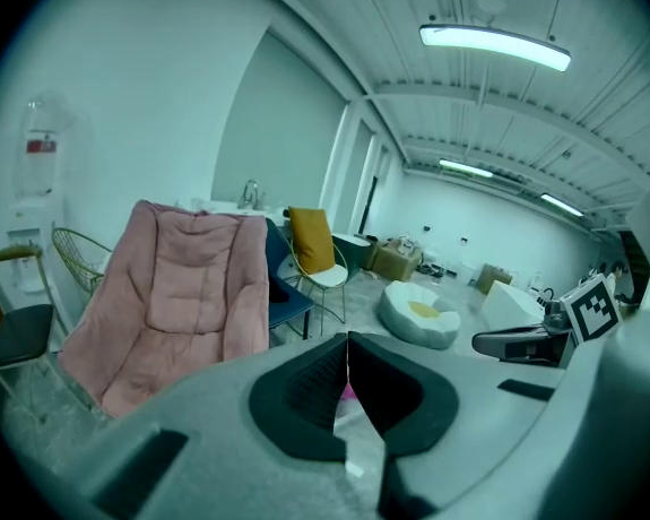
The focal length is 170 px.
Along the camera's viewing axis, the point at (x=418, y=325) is 133 cm out.
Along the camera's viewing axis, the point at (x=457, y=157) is 254 cm out.
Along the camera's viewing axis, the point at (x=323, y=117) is 175 cm out.
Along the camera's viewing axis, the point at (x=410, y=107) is 191 cm out.
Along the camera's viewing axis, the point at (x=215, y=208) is 109 cm out.
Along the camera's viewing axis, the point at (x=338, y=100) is 178 cm out.
